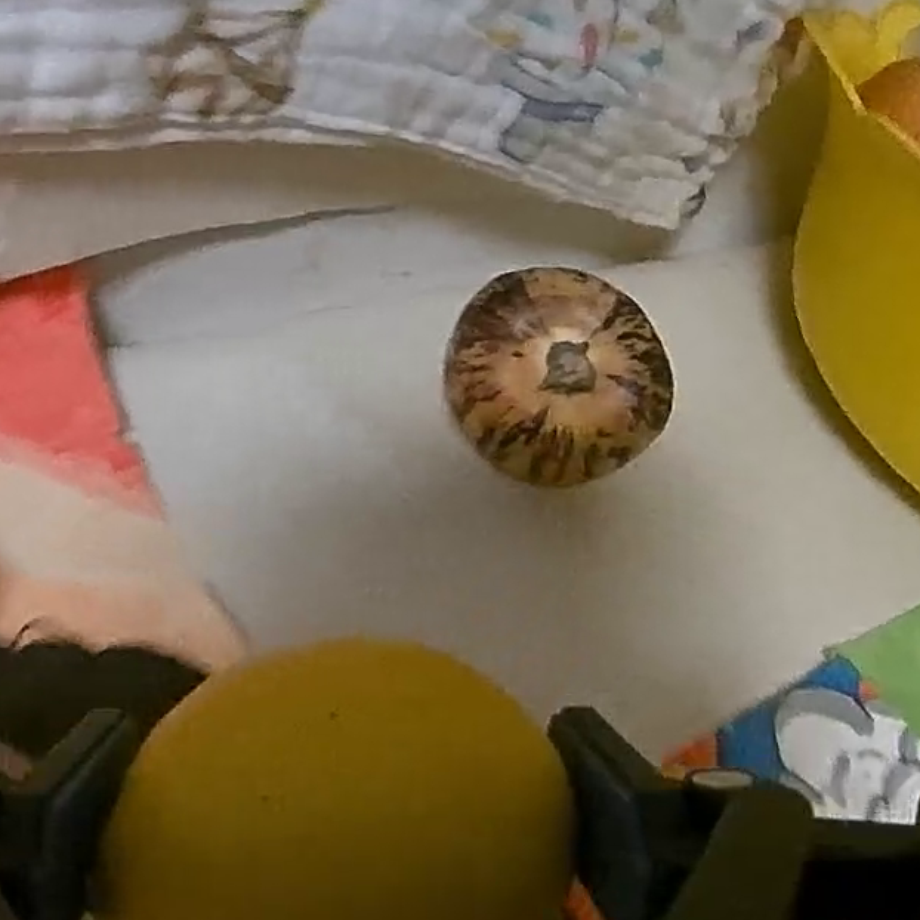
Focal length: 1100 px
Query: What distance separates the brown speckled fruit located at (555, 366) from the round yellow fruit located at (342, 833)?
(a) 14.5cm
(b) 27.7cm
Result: (a) 14.5cm
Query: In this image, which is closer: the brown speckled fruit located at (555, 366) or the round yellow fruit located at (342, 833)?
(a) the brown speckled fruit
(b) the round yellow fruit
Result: (b) the round yellow fruit
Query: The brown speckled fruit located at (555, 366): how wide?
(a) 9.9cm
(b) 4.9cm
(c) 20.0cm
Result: (b) 4.9cm
